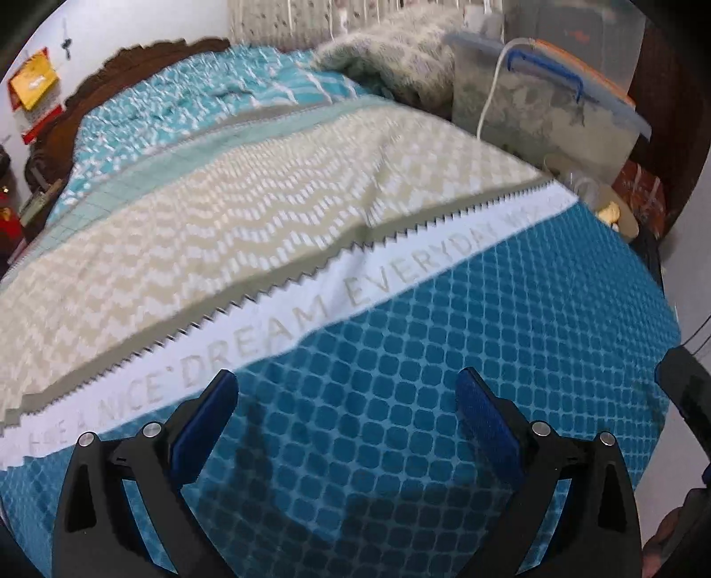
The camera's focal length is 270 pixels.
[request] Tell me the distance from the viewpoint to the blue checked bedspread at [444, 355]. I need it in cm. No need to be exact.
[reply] The depth of the blue checked bedspread at [444, 355] is 14 cm.
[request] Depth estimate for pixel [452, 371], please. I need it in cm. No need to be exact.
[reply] The camera's distance to pixel [452, 371] comes out to 13 cm.
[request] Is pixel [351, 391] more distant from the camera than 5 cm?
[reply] Yes
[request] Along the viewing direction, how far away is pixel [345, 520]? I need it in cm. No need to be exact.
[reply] The camera sees pixel [345, 520] at a depth of 9 cm.
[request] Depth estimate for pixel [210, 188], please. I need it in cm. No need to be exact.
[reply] In this image, the depth of pixel [210, 188] is roughly 25 cm.
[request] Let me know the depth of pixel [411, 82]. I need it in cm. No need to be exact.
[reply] From the lens, pixel [411, 82] is about 45 cm away.
